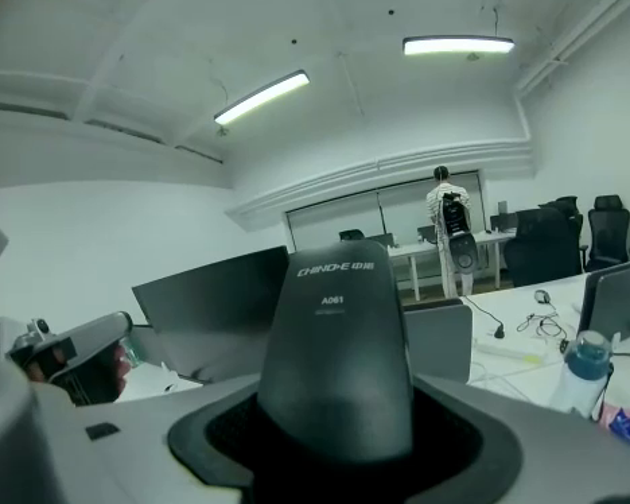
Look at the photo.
> Point (465, 356) — depth?
0.37 m, roughly.
> Point (292, 151) — depth?
3.53 m, roughly.
> Point (374, 173) — depth?
3.06 m, roughly.
> Point (349, 231) — depth?
2.48 m, roughly.
> Point (435, 119) — depth?
2.61 m, roughly.
> Point (392, 121) — depth?
2.87 m, roughly.
> what depth is point (378, 396) at
0.07 m.
> Can you measure point (465, 356) to point (292, 151)?
3.84 m
